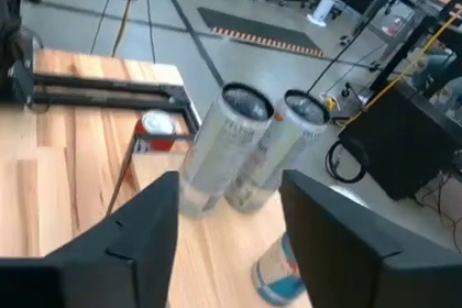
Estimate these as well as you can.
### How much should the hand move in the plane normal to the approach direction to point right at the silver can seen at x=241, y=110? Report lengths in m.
0.026 m right; 0.047 m down

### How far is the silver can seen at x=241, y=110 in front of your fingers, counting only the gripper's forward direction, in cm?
20.7 cm

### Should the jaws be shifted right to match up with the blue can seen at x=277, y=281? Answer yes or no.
Yes

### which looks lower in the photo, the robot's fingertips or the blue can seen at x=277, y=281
The blue can seen at x=277, y=281

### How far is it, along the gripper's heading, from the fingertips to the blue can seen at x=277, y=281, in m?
0.170 m

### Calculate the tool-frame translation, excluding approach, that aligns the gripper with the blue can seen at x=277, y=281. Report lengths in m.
0.063 m right; 0.207 m down

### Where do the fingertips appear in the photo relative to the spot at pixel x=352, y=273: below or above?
Above

